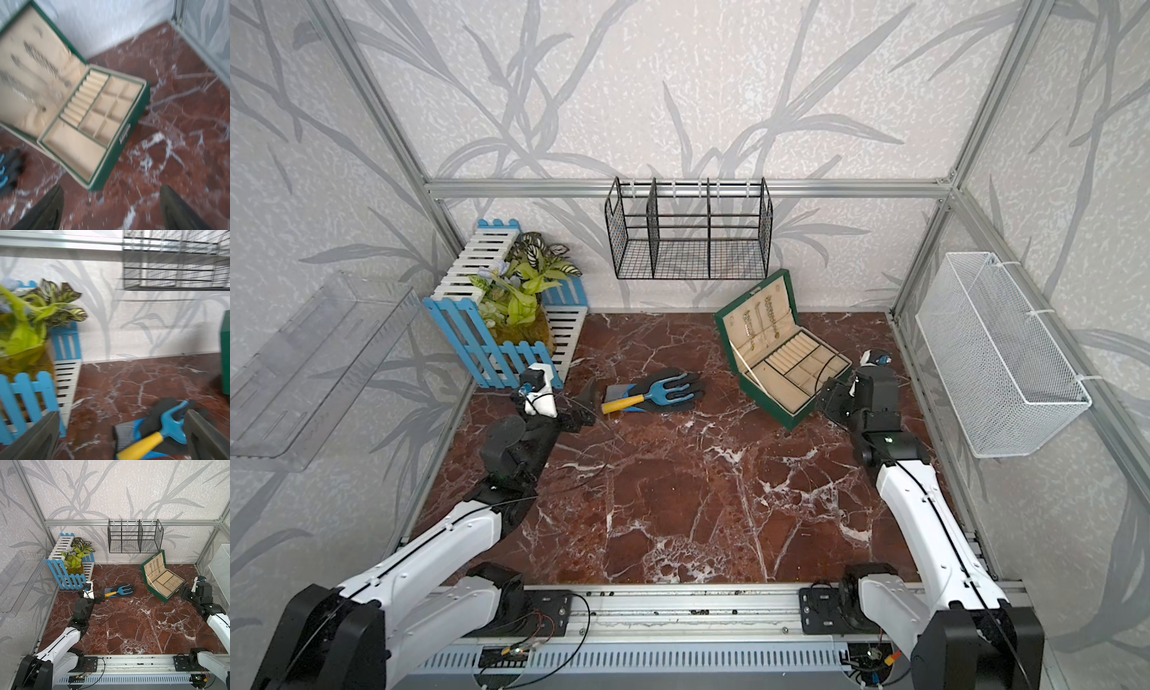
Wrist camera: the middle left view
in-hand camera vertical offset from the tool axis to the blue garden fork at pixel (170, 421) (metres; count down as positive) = 0.200
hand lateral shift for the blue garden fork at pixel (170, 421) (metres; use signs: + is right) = 0.117
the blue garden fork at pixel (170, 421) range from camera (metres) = 0.303
